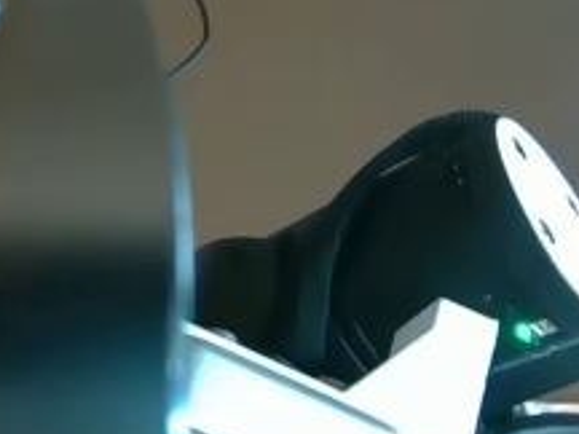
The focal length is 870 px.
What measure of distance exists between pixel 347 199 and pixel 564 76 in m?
0.81

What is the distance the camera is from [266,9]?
3.169 feet

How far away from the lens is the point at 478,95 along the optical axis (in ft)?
3.26

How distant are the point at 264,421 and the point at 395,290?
98 mm

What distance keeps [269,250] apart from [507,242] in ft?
0.23

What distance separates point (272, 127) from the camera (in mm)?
992

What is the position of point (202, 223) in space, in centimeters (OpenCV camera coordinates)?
(-10.3, 0.7, 100.9)

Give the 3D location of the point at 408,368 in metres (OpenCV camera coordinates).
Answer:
(0.017, 0.023, 0.141)

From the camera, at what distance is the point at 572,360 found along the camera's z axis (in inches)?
8.94

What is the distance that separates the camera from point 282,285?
0.781ft

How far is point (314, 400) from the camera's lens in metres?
0.13

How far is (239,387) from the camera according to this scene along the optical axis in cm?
12.9

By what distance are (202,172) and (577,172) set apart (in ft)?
1.30

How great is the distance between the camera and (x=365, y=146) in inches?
39.38

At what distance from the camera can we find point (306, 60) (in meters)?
0.98

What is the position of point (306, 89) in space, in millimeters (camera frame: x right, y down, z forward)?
(14, -141, 985)

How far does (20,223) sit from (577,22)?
1.00m
